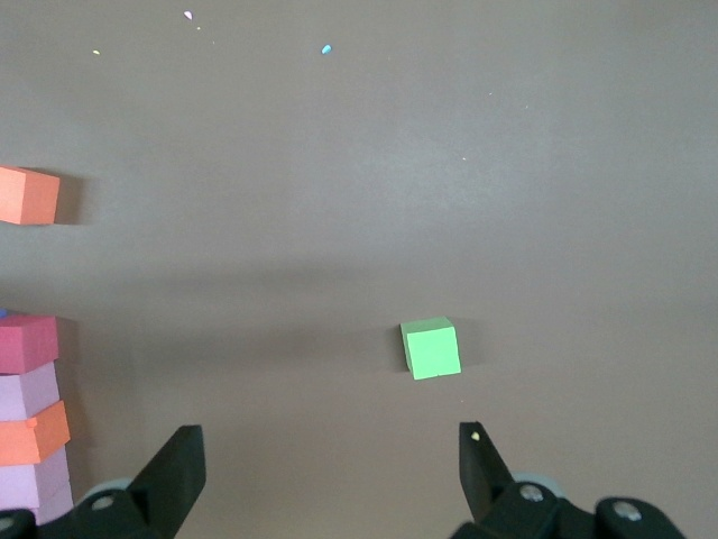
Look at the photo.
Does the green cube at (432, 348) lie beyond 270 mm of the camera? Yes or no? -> yes
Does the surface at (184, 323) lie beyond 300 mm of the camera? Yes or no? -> yes
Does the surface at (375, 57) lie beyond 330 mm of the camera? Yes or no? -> yes
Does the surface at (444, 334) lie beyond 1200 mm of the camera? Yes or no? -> no
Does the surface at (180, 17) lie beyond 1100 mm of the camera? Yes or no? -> no
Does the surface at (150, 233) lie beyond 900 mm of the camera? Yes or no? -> no
